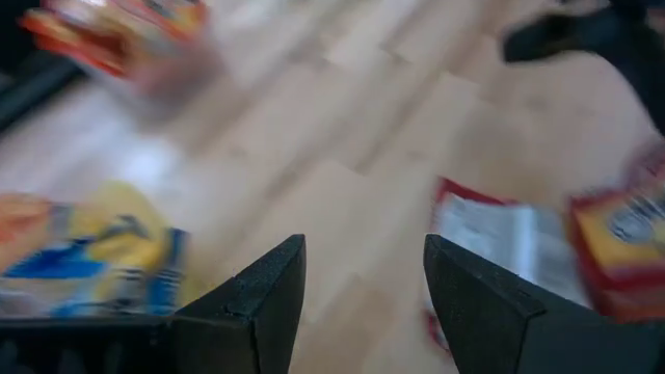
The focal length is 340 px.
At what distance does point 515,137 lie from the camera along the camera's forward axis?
0.306 metres

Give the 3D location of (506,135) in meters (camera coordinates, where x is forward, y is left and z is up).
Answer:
(0.309, -0.158, 0.050)

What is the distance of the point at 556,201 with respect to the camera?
0.889 ft

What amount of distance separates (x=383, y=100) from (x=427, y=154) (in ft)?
0.264

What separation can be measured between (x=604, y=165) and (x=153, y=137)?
1.441ft

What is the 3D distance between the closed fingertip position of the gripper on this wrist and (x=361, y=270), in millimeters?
161

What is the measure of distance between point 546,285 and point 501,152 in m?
0.137

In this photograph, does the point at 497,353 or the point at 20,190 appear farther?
the point at 20,190

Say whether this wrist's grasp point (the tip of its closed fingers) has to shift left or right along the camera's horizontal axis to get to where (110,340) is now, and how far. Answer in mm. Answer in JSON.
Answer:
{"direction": "left", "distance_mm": 34}

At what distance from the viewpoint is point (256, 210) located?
0.306 metres

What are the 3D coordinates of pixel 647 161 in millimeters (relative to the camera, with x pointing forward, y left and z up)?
(240, -225, 20)

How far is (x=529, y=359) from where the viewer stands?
0.057m

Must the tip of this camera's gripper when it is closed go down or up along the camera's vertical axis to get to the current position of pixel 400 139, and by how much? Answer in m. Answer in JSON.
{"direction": "up", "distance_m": 0.067}

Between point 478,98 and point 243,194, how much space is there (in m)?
0.249

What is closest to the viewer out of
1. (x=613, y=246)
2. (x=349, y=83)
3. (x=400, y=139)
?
(x=613, y=246)

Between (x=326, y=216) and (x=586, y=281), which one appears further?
(x=326, y=216)

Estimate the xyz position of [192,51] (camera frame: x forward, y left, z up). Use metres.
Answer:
(0.358, 0.153, 0.148)

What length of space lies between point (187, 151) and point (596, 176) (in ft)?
1.254

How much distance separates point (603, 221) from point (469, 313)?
0.192m

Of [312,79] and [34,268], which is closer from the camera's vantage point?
[34,268]

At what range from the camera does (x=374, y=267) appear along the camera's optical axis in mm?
264

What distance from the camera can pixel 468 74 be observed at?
1.157ft

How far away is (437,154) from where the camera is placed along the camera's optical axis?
1.012 ft

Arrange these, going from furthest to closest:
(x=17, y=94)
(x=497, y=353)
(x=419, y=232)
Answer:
(x=17, y=94), (x=419, y=232), (x=497, y=353)

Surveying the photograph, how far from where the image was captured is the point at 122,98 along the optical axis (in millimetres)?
411

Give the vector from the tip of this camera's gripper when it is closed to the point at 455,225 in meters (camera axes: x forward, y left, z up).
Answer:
(0.135, -0.077, -0.007)

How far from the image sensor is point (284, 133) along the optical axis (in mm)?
346
